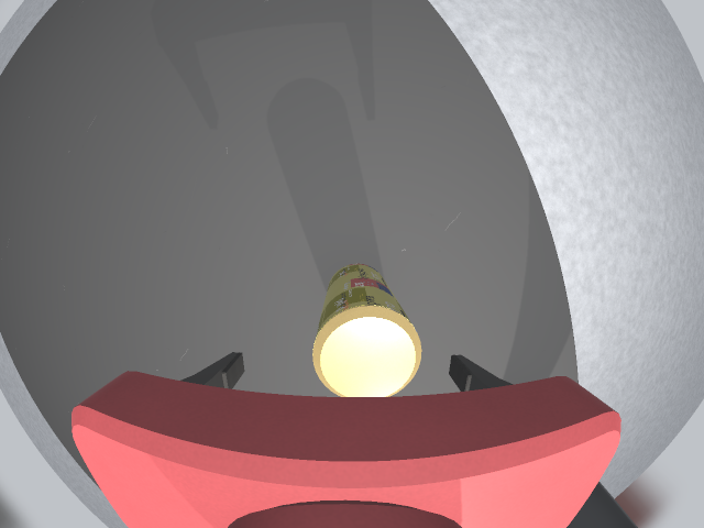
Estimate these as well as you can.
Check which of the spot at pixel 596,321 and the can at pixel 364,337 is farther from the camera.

The spot at pixel 596,321, by depth.

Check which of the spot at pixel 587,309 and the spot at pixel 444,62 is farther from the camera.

The spot at pixel 587,309, by depth.

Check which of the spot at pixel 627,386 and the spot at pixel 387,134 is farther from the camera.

The spot at pixel 627,386, by depth.

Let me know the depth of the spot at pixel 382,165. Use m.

Depth: 0.245 m.

